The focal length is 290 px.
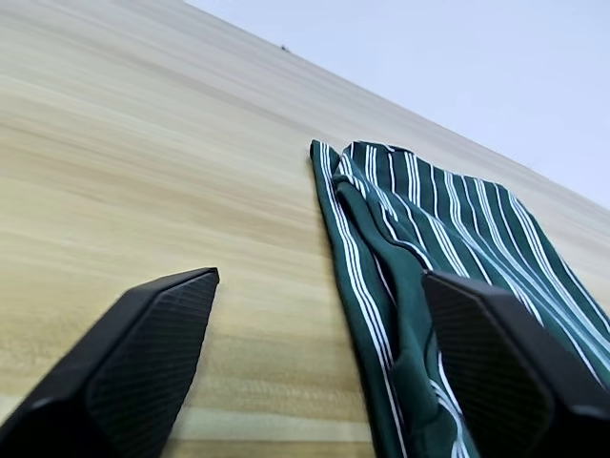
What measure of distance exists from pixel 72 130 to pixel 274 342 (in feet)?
0.488

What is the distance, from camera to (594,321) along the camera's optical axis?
0.787ft

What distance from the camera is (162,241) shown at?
0.402ft

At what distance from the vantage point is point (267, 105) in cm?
32.5

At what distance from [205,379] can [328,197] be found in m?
0.138

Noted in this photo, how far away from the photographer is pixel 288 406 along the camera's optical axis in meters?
0.097

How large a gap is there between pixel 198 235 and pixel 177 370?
71 mm

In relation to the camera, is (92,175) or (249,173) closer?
(92,175)

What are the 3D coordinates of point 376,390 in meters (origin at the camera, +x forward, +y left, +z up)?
(0.110, -0.025, -0.054)

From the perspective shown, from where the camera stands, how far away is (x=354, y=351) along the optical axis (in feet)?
0.403

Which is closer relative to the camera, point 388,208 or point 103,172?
point 103,172

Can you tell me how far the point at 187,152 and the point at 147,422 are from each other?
6.16 inches

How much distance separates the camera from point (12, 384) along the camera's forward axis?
0.221 feet

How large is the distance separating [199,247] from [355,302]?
0.250 feet

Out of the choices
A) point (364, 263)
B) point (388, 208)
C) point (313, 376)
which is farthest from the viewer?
point (388, 208)

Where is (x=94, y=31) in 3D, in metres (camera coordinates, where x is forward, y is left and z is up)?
(0.261, 0.197, 0.199)

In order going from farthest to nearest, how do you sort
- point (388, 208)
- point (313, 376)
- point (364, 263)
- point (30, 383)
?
point (388, 208), point (364, 263), point (313, 376), point (30, 383)

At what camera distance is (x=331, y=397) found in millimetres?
105

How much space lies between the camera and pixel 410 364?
11.2 cm

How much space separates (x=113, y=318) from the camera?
0.202 ft

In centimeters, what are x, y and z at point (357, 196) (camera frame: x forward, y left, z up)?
(19.3, -3.2, 3.5)

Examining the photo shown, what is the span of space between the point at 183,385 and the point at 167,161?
127 millimetres

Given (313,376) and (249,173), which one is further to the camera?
(249,173)
